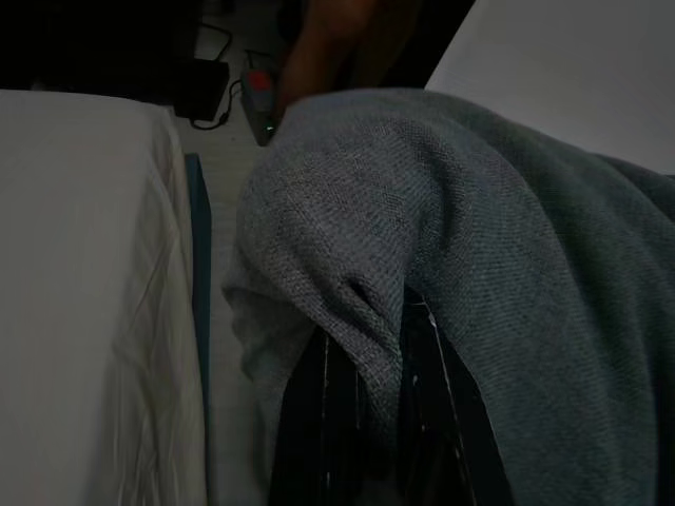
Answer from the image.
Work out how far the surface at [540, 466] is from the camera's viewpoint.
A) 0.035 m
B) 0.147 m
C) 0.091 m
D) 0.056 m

C

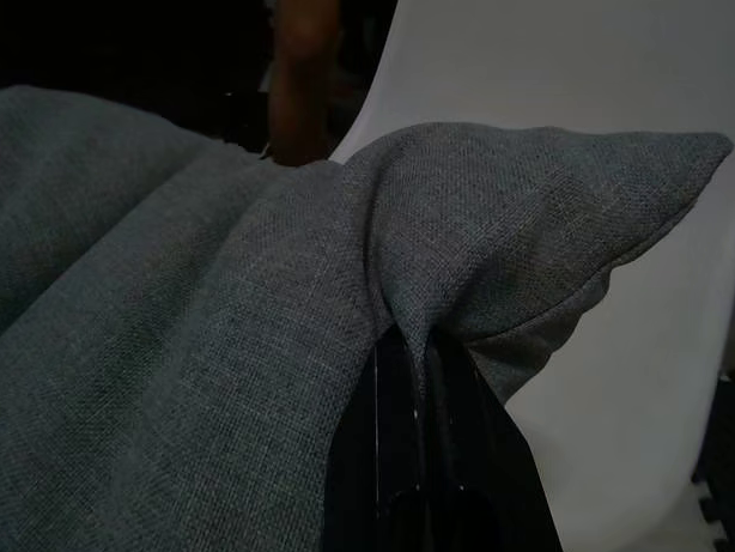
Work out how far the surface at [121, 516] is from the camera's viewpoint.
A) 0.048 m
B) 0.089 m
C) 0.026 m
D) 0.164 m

B

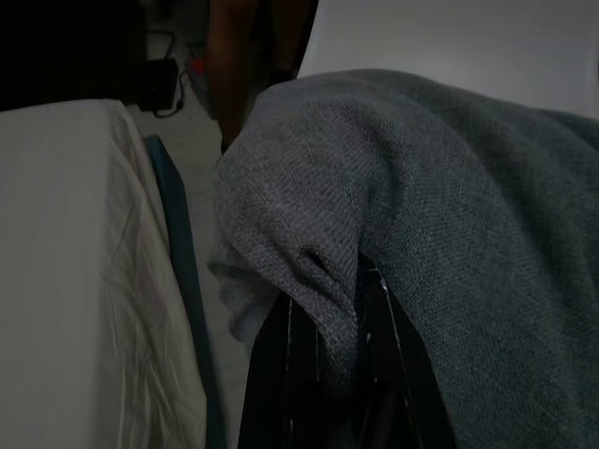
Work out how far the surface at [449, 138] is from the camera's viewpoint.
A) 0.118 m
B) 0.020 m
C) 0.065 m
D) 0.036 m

A

